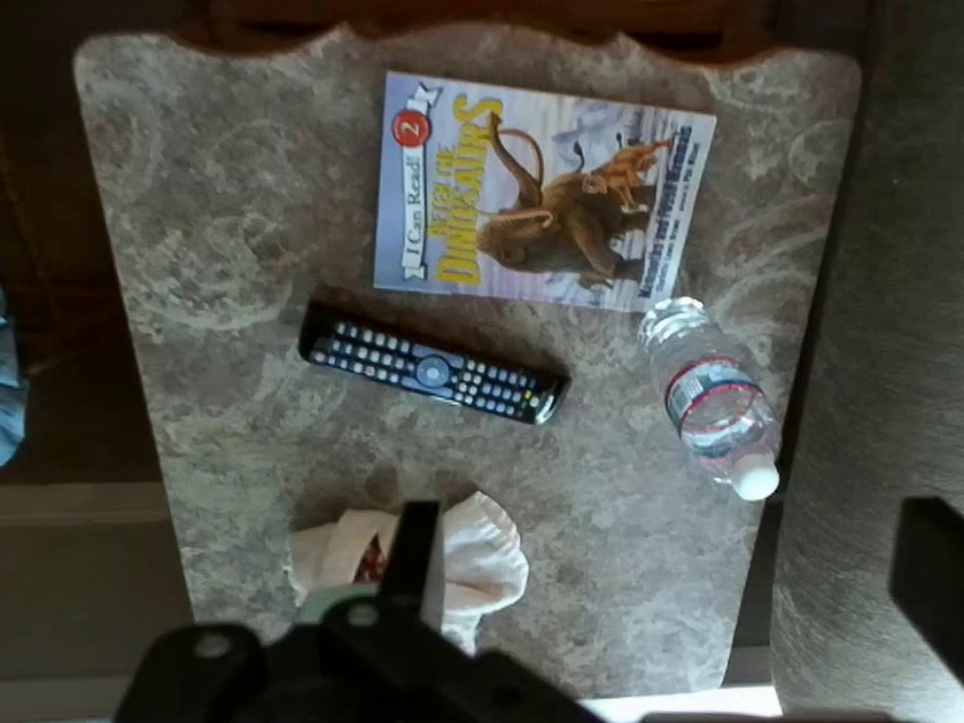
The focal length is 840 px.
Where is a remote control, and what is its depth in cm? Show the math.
Position in the image: (350, 342)
Edge pixels: (302, 329), (557, 405)
Apparent span = √((557 - 302)² + (405 - 329)²) = 266 px
Physical span ≈ 20.8 cm
Distance from the camera = focal length · physical span / apparent span = 840 · 20.8 / 266 = 65.7 cm
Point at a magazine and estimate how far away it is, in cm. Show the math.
Position in the image: (538, 185)
Edge pixels: (380, 179), (688, 217)
Apparent span = √((688 - 380)² + (217 - 179)²) = 310 px
Physical span ≈ 22.5 cm
Distance from the camera = focal length · physical span / apparent span = 840 · 22.5 / 310 = 61.0 cm
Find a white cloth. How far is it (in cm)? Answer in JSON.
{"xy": [477, 529], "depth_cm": 73.5}
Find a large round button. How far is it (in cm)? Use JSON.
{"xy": [432, 371], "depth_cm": 64.1}
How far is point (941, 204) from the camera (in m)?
0.533
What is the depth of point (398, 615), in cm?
11.6
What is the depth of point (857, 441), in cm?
61.2
